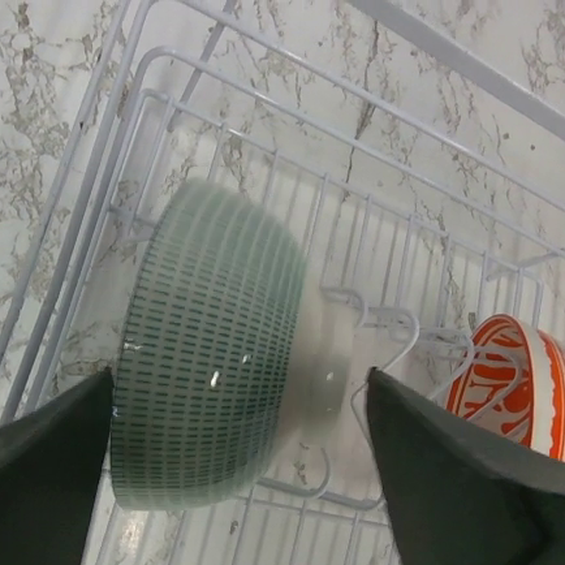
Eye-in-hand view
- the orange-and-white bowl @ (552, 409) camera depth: 17.7cm
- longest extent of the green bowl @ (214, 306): 9.8cm
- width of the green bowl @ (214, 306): 4.5cm
